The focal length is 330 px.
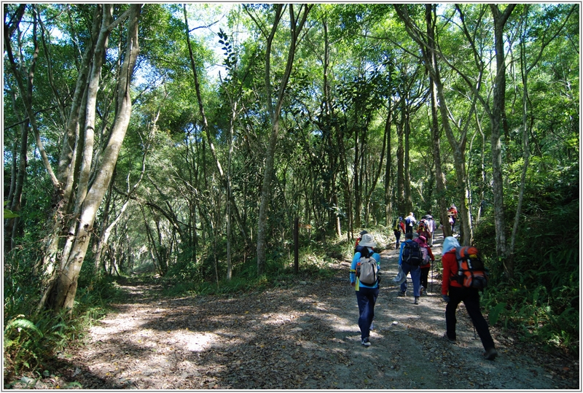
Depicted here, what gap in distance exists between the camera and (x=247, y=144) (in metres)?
13.5

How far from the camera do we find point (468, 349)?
193 inches

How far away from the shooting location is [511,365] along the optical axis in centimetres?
446

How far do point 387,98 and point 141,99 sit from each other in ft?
35.2

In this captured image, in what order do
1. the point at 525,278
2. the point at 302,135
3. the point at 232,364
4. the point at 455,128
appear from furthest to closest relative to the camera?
the point at 455,128, the point at 302,135, the point at 525,278, the point at 232,364

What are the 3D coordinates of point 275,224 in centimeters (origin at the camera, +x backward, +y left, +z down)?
(-1327, 62, 110)

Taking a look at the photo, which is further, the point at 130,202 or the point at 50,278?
the point at 130,202

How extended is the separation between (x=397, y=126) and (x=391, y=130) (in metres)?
2.95

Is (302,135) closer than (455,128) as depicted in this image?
Yes

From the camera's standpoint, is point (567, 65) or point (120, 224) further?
point (120, 224)

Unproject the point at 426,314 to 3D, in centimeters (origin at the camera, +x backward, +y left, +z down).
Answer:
(-653, -264, 230)

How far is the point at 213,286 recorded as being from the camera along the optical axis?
11297 millimetres

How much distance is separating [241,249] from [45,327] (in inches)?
368

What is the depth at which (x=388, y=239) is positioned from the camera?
17781 mm

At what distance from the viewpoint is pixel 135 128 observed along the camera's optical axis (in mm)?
15938

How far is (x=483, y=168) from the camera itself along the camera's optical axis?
11.3m

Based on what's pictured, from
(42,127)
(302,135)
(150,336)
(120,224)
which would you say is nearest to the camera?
(150,336)

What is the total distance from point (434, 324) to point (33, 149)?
67.7 feet

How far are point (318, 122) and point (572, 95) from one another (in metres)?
10.3

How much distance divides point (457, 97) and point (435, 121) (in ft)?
23.6

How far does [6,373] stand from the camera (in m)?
3.91

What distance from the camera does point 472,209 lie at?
532 inches

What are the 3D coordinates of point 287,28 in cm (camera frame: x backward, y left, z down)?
(-1489, 18, -746)
